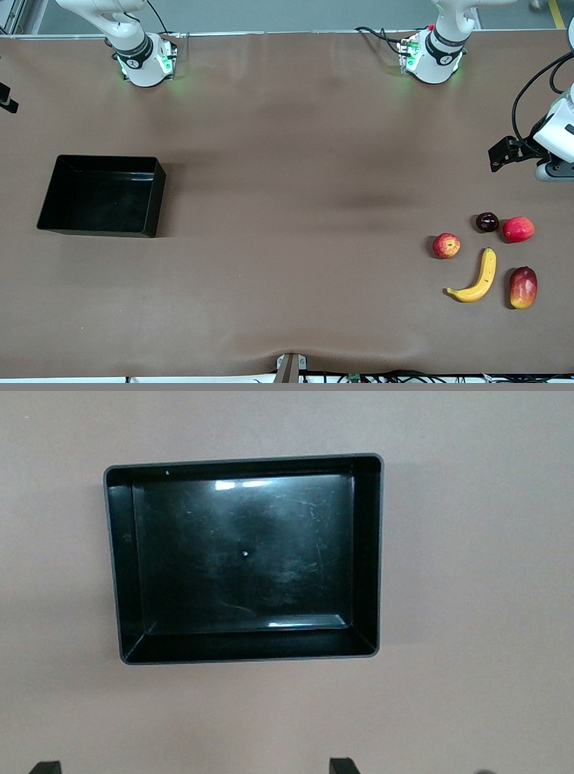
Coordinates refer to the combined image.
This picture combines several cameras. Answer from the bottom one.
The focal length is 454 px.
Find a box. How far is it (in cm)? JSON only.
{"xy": [247, 645], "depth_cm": 60.4}
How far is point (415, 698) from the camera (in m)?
0.671
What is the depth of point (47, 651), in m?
0.679
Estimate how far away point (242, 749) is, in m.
0.700
